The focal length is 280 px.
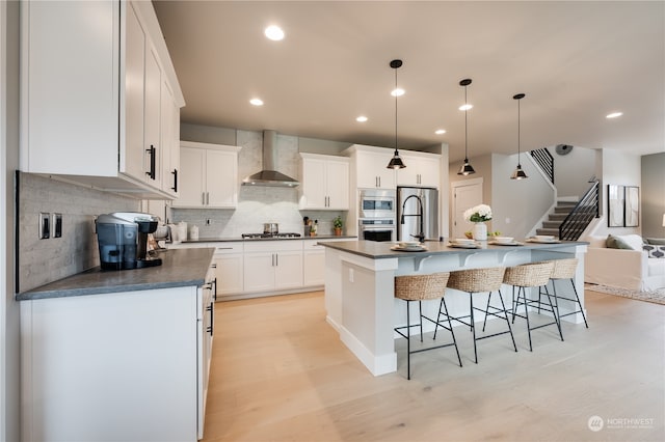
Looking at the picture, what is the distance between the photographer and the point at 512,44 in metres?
2.45

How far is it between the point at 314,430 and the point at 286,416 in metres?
0.22

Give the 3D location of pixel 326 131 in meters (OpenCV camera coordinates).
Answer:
(-0.10, -1.55, 4.91)

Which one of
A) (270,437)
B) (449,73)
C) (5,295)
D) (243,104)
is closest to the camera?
(5,295)

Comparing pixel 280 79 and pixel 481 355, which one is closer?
pixel 481 355

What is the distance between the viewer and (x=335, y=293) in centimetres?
308

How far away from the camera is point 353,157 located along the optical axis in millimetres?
5031

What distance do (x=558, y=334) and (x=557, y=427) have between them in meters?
1.67

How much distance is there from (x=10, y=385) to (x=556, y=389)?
303 cm

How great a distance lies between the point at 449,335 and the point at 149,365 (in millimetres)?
2654

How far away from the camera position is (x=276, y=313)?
142 inches

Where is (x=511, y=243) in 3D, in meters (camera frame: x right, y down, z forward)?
(1.93, 0.24, 3.06)

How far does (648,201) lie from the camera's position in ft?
22.0

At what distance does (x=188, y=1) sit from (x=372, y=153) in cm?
349

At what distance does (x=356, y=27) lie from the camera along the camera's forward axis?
7.41 feet

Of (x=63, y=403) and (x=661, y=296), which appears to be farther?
(x=661, y=296)

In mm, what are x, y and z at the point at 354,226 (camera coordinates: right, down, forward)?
(387, 99, 4930)

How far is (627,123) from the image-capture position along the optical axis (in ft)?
15.1

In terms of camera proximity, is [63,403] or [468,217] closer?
[63,403]

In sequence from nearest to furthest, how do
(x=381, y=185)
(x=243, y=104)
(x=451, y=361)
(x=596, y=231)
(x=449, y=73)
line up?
(x=451, y=361), (x=449, y=73), (x=243, y=104), (x=381, y=185), (x=596, y=231)

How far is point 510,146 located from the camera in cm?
590

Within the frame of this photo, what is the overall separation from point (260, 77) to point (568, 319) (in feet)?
14.6

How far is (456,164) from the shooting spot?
7391 millimetres
